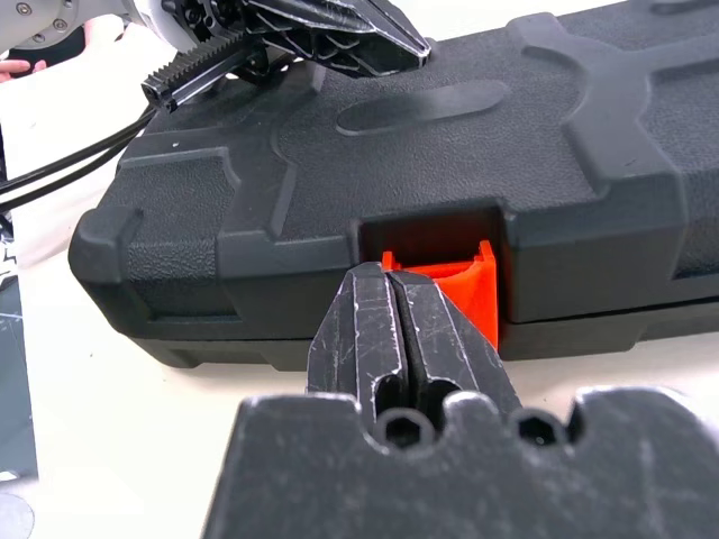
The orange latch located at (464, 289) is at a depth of 4.5 inches.
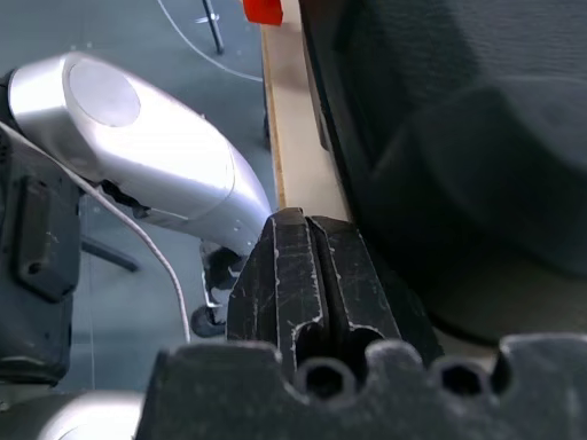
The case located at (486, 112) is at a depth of 3.4 inches.
